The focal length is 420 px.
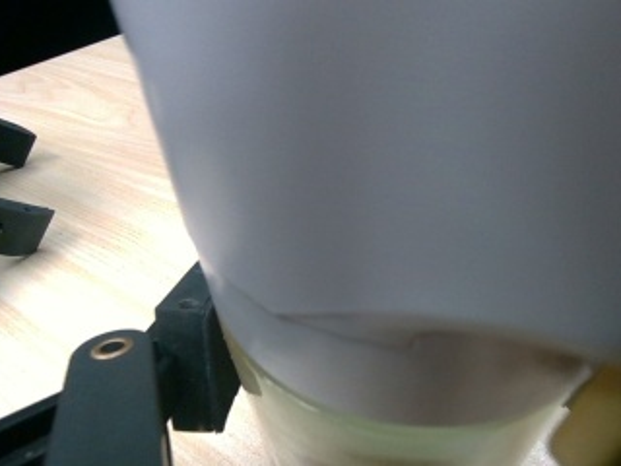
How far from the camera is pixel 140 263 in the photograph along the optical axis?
0.17 meters

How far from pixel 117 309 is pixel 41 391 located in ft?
0.11

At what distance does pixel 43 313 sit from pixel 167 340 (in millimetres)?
107

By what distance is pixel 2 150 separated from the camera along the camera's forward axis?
23.0cm

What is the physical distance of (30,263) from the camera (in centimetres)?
18.0

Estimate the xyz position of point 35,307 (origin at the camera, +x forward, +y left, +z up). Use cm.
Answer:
(16.0, 9.8, -2.7)

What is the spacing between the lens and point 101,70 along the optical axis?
36.0 cm

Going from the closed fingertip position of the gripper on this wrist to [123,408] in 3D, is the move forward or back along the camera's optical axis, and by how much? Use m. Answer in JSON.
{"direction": "back", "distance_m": 0.053}

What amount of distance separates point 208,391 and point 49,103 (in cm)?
31.0

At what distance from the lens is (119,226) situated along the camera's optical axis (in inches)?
7.61

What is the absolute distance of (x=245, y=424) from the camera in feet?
0.32

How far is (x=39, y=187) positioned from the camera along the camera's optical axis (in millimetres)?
225

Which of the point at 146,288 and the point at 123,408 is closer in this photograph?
the point at 123,408

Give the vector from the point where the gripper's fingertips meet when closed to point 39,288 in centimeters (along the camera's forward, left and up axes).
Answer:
(5.7, 12.0, -1.4)

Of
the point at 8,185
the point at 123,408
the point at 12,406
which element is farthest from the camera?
the point at 8,185

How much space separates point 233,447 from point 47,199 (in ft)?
0.57

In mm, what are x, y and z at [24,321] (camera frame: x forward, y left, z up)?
(156, 99, -31)

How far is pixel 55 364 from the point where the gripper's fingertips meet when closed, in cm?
10.9

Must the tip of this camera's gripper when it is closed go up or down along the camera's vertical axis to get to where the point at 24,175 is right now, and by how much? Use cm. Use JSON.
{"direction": "up", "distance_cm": 3.7}

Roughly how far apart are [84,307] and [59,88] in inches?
9.76

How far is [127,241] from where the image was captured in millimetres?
184

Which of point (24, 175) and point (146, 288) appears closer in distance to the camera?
point (146, 288)

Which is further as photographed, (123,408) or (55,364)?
(55,364)

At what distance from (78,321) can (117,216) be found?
0.06m

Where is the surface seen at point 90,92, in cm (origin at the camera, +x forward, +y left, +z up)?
(32.3, 16.0, 10.3)

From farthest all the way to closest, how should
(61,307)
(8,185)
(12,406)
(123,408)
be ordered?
(8,185) > (61,307) > (12,406) > (123,408)

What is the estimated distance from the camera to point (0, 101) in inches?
12.70
